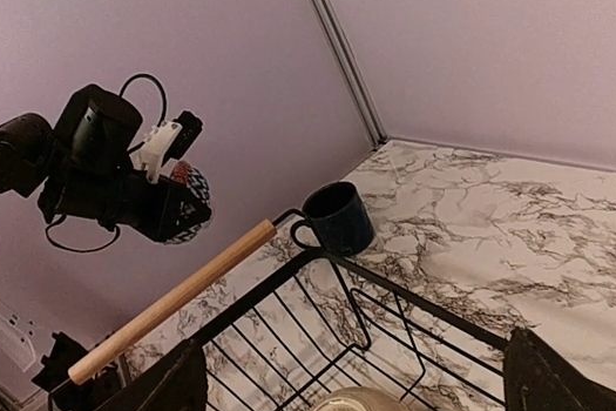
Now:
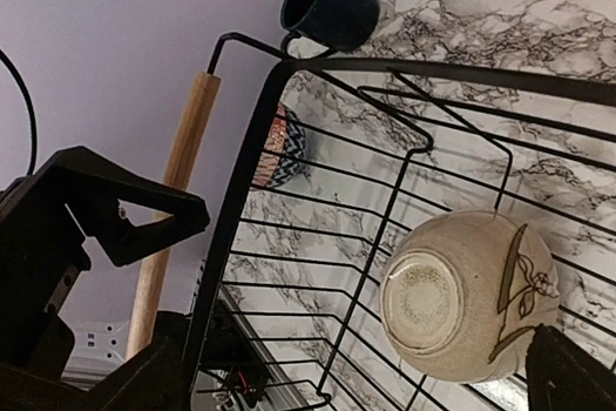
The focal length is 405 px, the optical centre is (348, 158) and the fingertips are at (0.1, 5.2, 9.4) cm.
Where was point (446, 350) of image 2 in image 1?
out of view
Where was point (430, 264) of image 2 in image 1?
[354, 407]
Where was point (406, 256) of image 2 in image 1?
[339, 398]
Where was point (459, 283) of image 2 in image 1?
out of view
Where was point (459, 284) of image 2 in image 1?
out of view
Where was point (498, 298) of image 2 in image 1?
out of view
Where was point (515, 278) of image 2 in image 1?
out of view
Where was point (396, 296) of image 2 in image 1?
out of view
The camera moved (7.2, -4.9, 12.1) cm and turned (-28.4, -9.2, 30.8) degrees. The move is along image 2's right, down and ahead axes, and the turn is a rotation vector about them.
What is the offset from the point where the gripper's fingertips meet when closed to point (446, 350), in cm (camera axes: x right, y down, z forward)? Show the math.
Same point in image 1: out of view, so can't triangulate
Depth by eye ≈ 19.1 cm
Right of the camera ≈ 5.1 cm
Down from the camera ≈ 10.0 cm
Offset = (right, down, depth) - fingertips = (5.1, 10.0, 19.1) - (0.1, 5.2, 9.4) = (5.0, 4.8, 9.7) cm
If I closed now, would that point be between the fingertips? no
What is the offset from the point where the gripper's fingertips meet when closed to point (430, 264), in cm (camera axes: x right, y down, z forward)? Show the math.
Same point in image 1: (354, 407)
Lens distortion: too large to triangulate
Depth by eye ≈ 21.2 cm
Right of the camera ≈ 4.4 cm
Down from the camera ≈ 5.8 cm
Offset = (right, down, depth) - fingertips = (4.4, 5.8, 21.2) - (0.1, 5.2, 9.4) = (4.3, 0.6, 11.8) cm
If I closed now, would that point be between the fingertips? no
